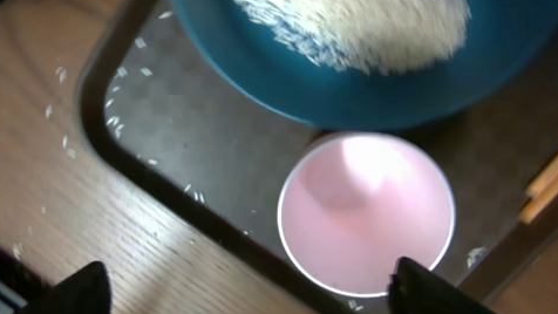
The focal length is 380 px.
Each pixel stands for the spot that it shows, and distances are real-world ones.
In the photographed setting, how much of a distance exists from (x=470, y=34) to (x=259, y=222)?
0.564 ft

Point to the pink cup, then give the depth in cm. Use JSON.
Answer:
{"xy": [367, 214], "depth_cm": 25.3}

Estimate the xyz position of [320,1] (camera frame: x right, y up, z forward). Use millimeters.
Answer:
(24, 93, 229)

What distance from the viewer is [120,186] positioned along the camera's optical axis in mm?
260

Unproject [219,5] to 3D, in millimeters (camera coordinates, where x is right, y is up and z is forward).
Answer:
(-36, 91, 223)

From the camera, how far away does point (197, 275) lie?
0.892ft

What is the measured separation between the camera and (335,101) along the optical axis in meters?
0.23

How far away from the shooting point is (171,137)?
25.1 cm

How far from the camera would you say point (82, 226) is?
0.874ft

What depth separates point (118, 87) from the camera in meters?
0.24

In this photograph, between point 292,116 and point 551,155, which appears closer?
point 292,116

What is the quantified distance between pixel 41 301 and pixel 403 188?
210 mm

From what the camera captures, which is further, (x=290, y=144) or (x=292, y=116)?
(x=290, y=144)

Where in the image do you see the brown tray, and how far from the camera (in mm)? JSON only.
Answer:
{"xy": [212, 145], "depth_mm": 251}

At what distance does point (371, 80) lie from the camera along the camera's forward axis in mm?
239

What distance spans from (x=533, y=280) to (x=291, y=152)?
0.591ft

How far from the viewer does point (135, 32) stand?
0.24 meters

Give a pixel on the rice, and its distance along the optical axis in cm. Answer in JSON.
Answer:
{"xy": [353, 4], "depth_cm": 22.8}

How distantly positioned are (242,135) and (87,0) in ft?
0.44

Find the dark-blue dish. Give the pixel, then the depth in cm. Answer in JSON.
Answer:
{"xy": [541, 4], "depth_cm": 19.5}

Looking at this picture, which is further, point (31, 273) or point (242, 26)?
point (31, 273)
